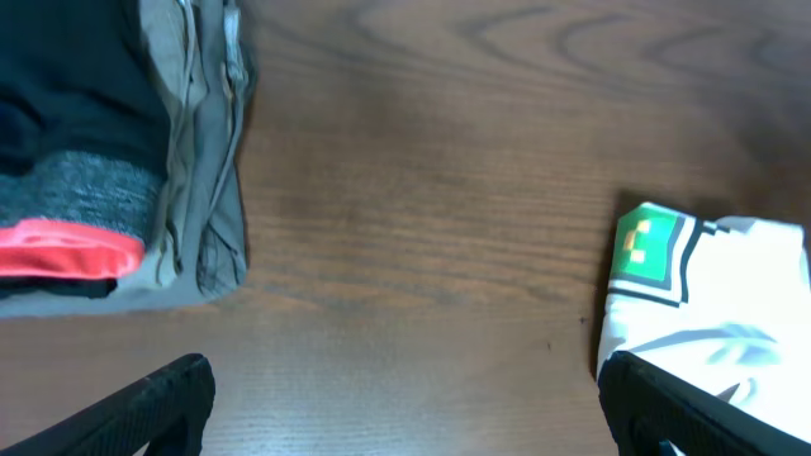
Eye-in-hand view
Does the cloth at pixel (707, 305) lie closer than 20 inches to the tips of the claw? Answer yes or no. Yes
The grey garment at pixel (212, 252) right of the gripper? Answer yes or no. No
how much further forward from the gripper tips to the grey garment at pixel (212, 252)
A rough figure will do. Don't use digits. Seven inches
